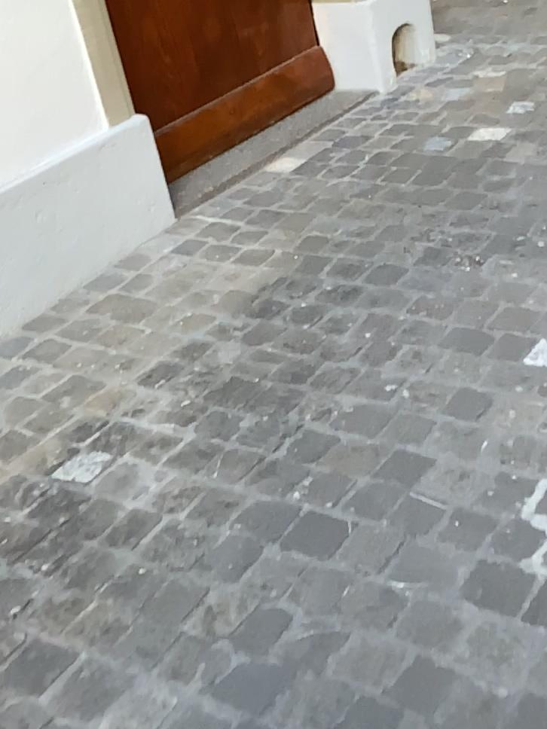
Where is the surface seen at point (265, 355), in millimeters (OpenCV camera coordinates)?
(-15, -20, 2572)

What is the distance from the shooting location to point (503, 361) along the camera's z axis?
235cm

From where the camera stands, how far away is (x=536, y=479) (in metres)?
2.01

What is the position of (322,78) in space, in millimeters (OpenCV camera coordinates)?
(165, -963, 4010)

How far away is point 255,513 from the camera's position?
210 centimetres

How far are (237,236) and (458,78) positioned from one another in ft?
4.03

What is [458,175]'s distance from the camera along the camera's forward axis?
10.5 feet

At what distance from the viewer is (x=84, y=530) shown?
217 centimetres

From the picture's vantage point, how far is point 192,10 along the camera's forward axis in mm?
3503

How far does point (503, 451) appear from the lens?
2.10 m

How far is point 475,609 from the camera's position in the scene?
5.82 ft

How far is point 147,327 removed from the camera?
2.80m

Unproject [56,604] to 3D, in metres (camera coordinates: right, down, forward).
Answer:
(-0.35, 0.39, 2.00)
